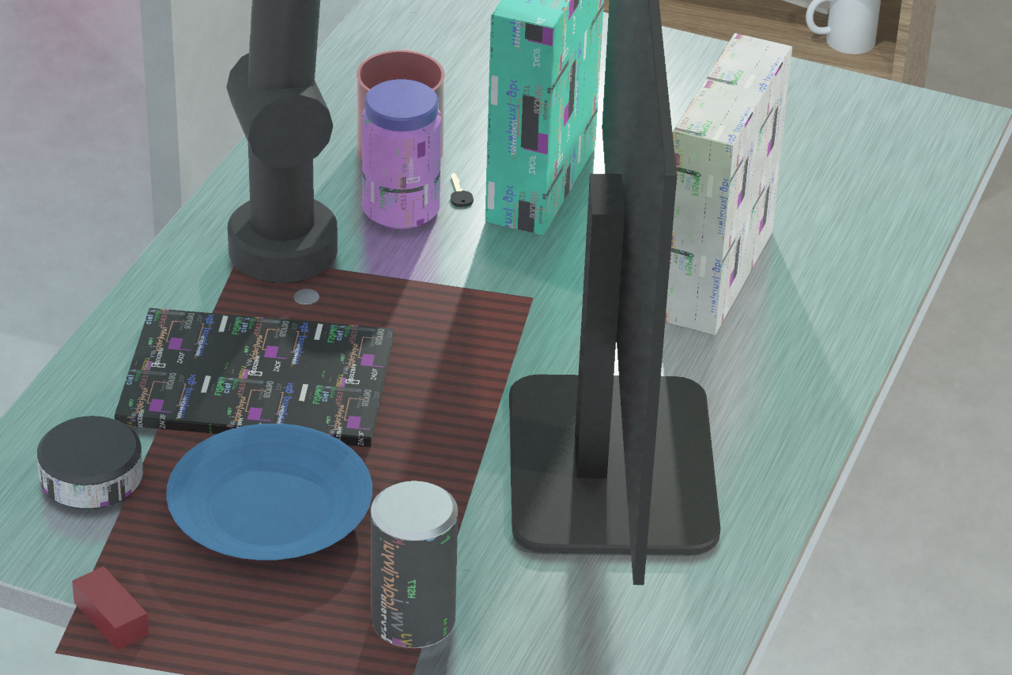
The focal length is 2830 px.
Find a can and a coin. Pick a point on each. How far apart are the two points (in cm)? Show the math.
Can: at (89, 462), depth: about 230.6 cm
Coin: at (306, 297), depth: about 254.0 cm
Offset across the image: about 21.1 cm
Depth offset = 254.0 - 230.6 = 23.4 cm
Distance = sqrt(offset across the image^2 + depth offset^2) = sqrt(21.1^2 + 23.4^2) = 31.5 cm
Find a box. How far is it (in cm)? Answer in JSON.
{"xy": [540, 107], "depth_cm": 254.1}
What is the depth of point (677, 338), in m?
2.51
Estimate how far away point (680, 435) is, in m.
2.39
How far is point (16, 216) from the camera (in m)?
4.18
